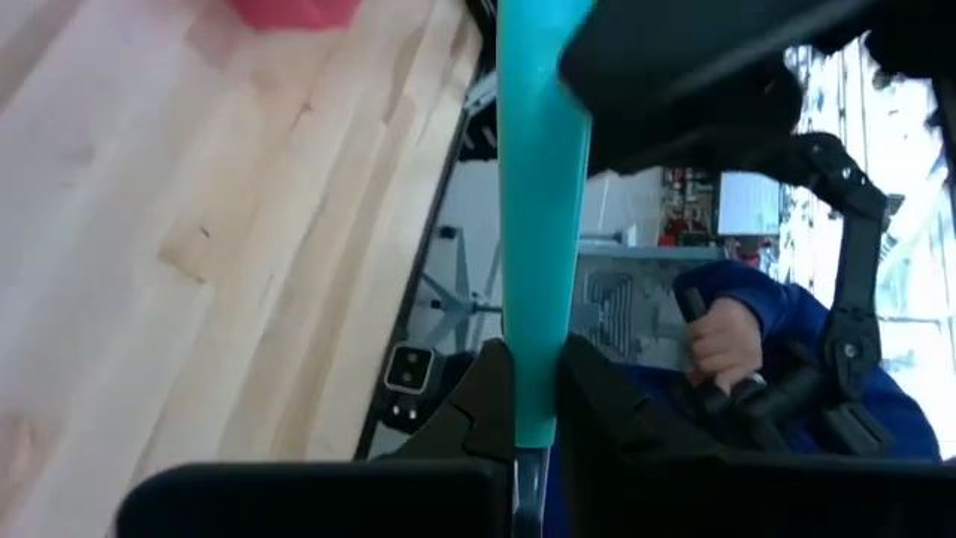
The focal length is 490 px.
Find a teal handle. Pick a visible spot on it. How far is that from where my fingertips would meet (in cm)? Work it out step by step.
Where the fingertips would meet: at (526, 358), depth ~ 11.0 cm
Teal handle: at (542, 118), depth ~ 7.3 cm
Forward = object depth - fingertip depth = 7.3 - 11.0 = -3.7 cm
Right of the fingertips ~ -0.1 cm
Down from the fingertips ~ -4.2 cm
Distance = sqrt(forward**2 + right**2 + down**2) = sqrt((-3.7)**2 + (-0.1)**2 + (-4.2)**2) = 5.6 cm
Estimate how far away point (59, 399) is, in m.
0.240
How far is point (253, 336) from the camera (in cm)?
33.7
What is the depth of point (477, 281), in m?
2.295
